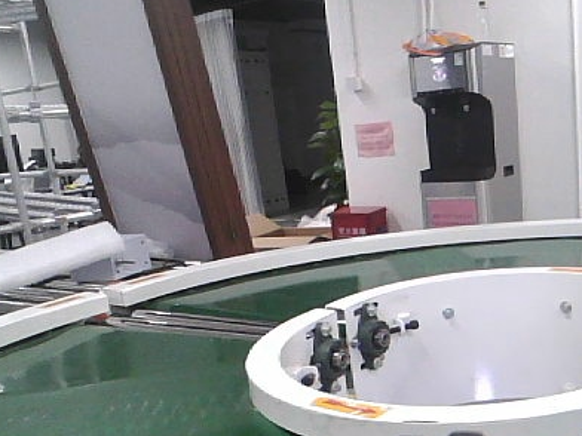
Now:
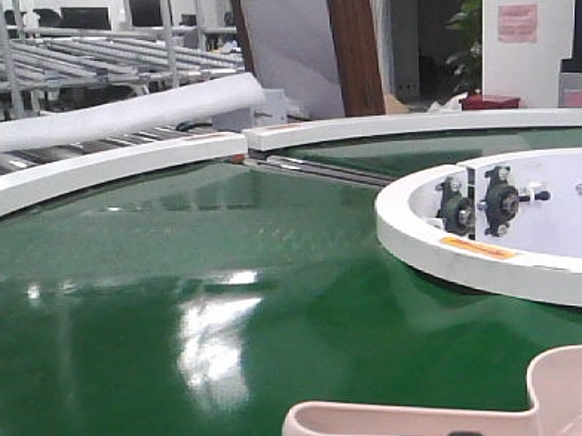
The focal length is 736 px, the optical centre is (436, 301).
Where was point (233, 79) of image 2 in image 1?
[89, 231]
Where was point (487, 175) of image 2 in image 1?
[357, 313]
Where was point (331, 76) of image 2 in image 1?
[193, 215]
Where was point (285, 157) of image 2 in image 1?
[151, 311]
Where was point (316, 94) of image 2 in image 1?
[179, 233]
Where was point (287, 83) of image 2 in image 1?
[148, 226]
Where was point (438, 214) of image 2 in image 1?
[312, 360]
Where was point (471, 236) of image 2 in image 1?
[348, 377]
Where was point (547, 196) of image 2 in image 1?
[416, 325]
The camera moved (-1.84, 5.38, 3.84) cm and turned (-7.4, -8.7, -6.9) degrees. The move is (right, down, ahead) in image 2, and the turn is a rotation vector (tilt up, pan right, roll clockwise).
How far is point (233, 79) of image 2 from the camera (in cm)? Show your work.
In image 1: (89, 231)
Lens distortion: small
Corrected for the turn = (89, 231) rotated by (7.4, 8.7, 6.9) degrees = (227, 106)
Shift in y = 106 − 79 = 27 px
Pixels from centre = 106 − 301 = -195 px
Depth = (focal length × move down − pixels from centre × move ahead) / shift = (736 × 5.38 − (-195) × 3.84) / 27 = (3959.68 − (-748.8)) / 27 = 4708.48 / 27 = 174.4 cm
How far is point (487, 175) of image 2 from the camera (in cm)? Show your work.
In image 1: (357, 313)
Lens distortion: small
Corrected for the turn = (357, 313) rotated by (7.4, 8.7, 6.9) degrees = (474, 215)
Shift in y = 215 − 175 = 40 px
Pixels from centre = 215 − 301 = -86 px
Depth = (focal length × move down − pixels from centre × move ahead) / shift = (736 × 5.38 − (-86) × 3.84) / 40 = (3959.68 − (-330.24)) / 40 = 4289.92 / 40 = 107.2 cm
